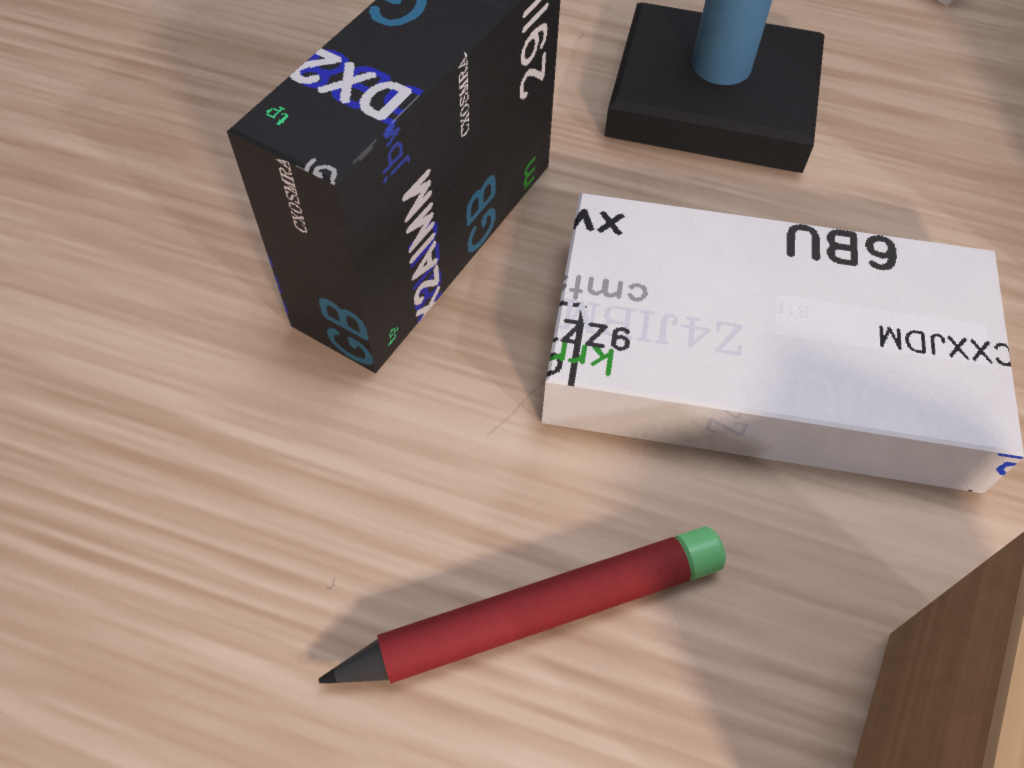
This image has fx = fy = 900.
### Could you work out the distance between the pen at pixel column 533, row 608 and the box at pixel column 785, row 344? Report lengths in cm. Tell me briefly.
Somewhere around 9 cm.

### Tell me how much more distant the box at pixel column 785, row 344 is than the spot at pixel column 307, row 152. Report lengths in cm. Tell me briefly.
Around 4 cm deeper.

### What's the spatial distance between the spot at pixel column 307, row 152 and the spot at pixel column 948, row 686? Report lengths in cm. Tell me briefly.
They're about 15 cm apart.

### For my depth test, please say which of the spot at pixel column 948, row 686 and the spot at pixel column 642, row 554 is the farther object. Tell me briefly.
The spot at pixel column 642, row 554 is deeper.

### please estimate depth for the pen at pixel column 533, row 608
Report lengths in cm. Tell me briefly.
It's about 19 cm away.

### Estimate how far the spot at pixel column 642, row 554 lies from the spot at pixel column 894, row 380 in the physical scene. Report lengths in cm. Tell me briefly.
Around 7 cm.

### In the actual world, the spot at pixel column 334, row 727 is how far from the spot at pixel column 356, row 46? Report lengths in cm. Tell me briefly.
14 cm

